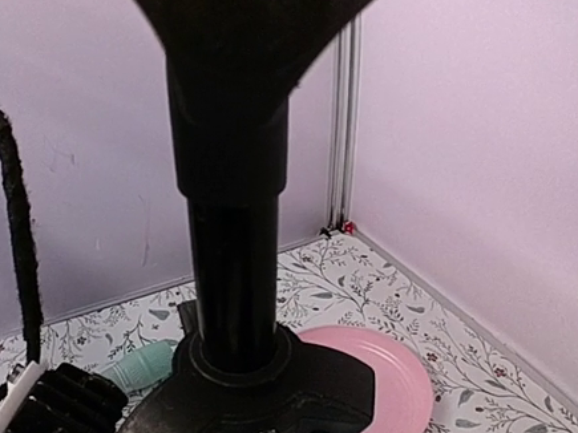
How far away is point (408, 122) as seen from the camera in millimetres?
648

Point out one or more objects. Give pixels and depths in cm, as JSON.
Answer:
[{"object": "pink plate", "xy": [396, 392], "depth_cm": 47.4}]

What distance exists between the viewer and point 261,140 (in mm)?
74

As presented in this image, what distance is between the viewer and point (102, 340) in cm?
53.9

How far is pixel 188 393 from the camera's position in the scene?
0.101m

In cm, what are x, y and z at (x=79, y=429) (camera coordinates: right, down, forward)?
(-5.1, 5.3, 9.5)

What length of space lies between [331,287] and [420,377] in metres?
0.215

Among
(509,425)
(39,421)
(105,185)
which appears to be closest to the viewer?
(39,421)

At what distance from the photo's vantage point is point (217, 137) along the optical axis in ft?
0.239

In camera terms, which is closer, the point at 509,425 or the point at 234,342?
the point at 234,342

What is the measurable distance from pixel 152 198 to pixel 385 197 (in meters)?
0.371

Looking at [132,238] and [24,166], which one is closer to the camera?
[24,166]

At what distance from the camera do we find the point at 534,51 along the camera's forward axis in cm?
44.1

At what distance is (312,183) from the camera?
806 mm

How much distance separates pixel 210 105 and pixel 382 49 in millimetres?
652

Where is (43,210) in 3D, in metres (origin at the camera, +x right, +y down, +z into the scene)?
(-0.340, -0.012, 0.564)

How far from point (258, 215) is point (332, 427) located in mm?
57

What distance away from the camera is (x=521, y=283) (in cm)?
52.9
